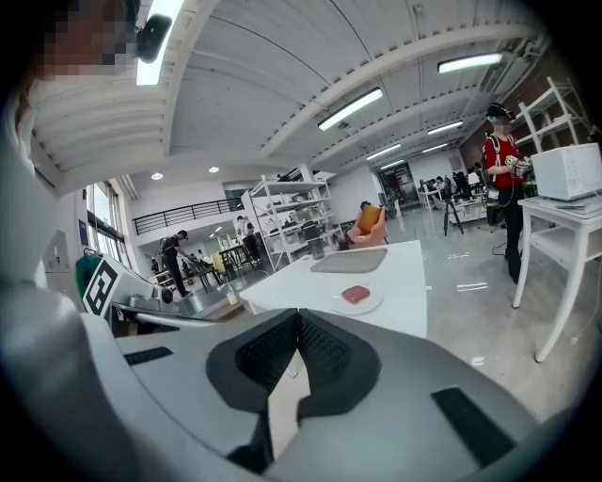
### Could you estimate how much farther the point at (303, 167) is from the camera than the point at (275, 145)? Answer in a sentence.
Depth-wise, the point at (303, 167) exceeds the point at (275, 145) by 1.34 m.

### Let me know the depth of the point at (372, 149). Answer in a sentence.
The point at (372, 149) is at a depth of 4.30 m.

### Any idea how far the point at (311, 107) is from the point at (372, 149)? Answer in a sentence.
The distance separating the point at (311, 107) and the point at (372, 149) is roughly 3.58 m.

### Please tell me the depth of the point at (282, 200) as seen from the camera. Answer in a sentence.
The camera is separated from the point at (282, 200) by 2.60 m.

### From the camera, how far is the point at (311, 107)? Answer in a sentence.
The camera is separated from the point at (311, 107) by 1.83 m.

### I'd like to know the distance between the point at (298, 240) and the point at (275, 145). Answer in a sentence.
Measured in 3D, the distance from the point at (298, 240) to the point at (275, 145) is 2.00 m.

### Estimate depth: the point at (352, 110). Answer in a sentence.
The z-distance from the camera to the point at (352, 110) is 1.75 m.

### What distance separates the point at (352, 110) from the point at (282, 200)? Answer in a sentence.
distance from the point at (352, 110) to the point at (282, 200) is roughly 1.97 m

